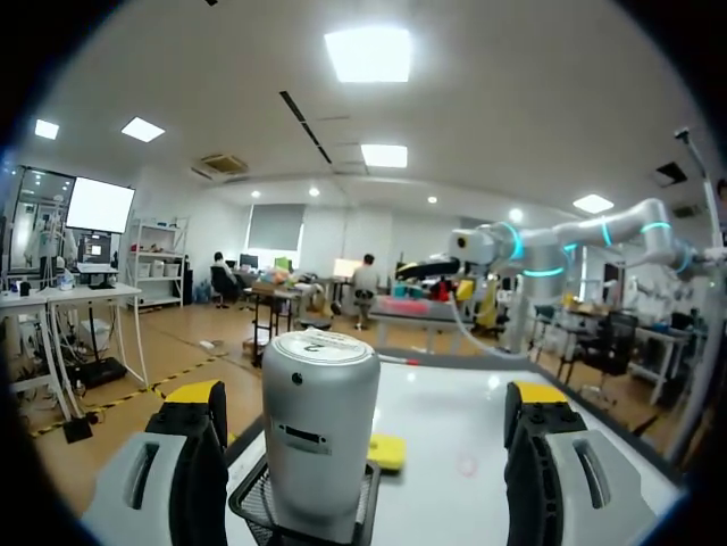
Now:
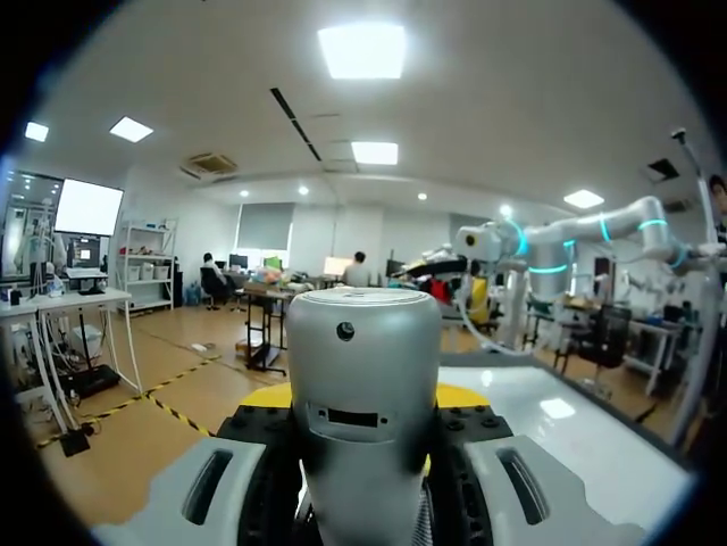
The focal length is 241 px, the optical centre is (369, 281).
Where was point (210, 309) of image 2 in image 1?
[220, 308]
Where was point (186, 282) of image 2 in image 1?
[196, 280]
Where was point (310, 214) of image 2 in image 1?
[321, 215]
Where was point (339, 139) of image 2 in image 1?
[348, 142]
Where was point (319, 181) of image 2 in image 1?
[329, 183]
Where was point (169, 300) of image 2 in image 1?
[179, 298]
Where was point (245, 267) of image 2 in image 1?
[256, 267]
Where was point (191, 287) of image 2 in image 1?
[201, 285]
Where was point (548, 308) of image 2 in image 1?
[554, 314]
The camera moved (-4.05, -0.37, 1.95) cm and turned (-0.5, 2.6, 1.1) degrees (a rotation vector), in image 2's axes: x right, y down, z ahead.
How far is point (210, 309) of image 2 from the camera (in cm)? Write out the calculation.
In image 1: (220, 308)
Lens distortion: too large to triangulate
Depth by eye ≈ 395.2 cm
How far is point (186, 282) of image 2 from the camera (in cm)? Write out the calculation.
In image 1: (196, 280)
Lens distortion: too large to triangulate
Depth by eye ≈ 394.8 cm
